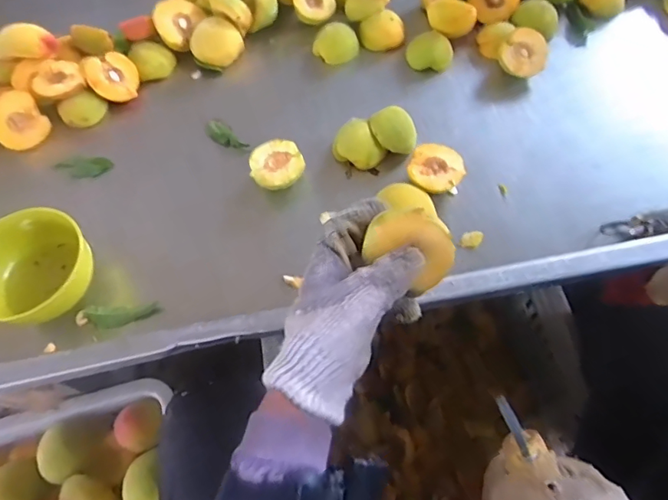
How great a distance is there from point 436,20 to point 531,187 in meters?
0.256

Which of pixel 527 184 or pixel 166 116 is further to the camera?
pixel 166 116

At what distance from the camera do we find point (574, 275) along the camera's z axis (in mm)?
433

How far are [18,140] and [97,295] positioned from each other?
0.215m

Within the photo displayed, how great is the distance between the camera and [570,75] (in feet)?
1.947

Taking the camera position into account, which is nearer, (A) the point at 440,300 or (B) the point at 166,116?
(A) the point at 440,300

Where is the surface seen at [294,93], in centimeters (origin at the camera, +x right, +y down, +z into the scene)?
(-5.0, -20.3, 62.0)

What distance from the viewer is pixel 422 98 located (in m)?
0.601

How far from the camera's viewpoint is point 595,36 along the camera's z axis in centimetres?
61.5

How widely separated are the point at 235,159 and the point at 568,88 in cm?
41.5

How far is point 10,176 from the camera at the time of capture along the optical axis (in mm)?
586

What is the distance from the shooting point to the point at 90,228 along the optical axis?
0.563 m

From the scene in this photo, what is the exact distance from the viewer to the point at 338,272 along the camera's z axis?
349 millimetres

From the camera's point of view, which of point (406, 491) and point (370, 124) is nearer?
point (370, 124)

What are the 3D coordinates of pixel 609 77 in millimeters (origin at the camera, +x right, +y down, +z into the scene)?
(334, -210, 583)

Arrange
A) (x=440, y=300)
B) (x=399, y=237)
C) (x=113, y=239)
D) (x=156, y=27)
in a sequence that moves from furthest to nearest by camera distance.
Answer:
1. (x=156, y=27)
2. (x=113, y=239)
3. (x=440, y=300)
4. (x=399, y=237)

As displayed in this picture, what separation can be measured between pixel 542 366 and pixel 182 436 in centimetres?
51.1

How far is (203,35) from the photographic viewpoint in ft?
2.002

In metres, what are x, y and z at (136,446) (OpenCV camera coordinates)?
(-0.221, 0.218, 0.579)

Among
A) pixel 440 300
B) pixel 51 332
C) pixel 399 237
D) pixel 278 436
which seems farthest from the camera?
pixel 51 332

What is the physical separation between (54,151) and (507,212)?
21.21 inches

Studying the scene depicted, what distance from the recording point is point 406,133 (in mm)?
536

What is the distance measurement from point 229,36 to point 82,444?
1.699 feet
